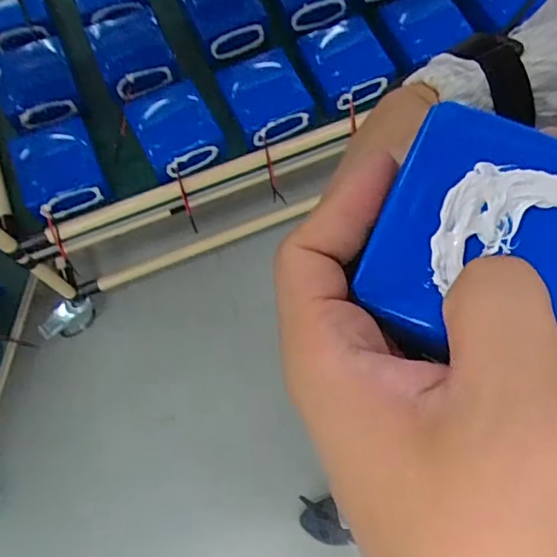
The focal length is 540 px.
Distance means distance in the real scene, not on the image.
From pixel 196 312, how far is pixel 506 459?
4.270 ft

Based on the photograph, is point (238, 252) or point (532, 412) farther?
point (238, 252)

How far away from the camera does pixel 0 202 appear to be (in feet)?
3.127

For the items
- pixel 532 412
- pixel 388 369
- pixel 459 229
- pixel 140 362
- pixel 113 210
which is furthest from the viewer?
pixel 140 362

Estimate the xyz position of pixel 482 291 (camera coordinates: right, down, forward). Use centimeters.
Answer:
(4.8, 0.3, 12.8)

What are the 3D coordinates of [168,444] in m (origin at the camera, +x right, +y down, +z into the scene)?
(-0.276, 0.417, 1.365)

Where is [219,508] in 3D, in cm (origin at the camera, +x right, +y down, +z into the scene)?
(-15.3, 59.1, 140.0)

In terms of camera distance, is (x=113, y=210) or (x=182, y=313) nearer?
(x=113, y=210)

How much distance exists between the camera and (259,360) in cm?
144.2

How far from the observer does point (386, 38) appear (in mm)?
1007

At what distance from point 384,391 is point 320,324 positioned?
2.7cm

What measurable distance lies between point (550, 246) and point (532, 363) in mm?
60

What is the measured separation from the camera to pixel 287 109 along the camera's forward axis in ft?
3.239

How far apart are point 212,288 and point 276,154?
1.565 ft

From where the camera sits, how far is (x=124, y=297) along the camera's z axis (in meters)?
1.318

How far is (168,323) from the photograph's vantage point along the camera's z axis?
4.514 ft

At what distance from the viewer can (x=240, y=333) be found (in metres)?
1.428

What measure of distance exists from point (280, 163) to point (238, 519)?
0.926 meters

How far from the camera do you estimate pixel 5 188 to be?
965 mm

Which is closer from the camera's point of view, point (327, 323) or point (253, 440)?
point (327, 323)

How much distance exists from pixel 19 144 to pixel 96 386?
1.926ft

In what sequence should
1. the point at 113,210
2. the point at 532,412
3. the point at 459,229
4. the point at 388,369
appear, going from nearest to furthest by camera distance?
the point at 532,412
the point at 388,369
the point at 459,229
the point at 113,210

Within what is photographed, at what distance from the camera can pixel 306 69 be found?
104.0 centimetres
